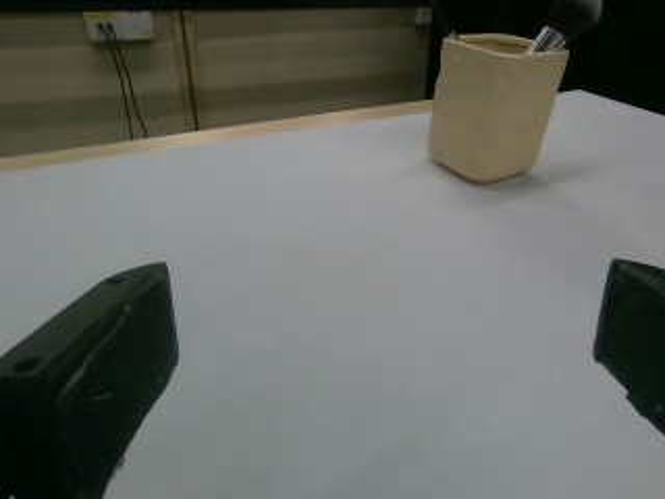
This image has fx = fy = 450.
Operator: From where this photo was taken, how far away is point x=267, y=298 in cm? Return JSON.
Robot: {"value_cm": 26.1}
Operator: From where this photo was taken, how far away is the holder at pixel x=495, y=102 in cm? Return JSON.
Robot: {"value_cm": 34.9}
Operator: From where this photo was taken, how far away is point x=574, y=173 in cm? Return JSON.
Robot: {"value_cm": 42.3}
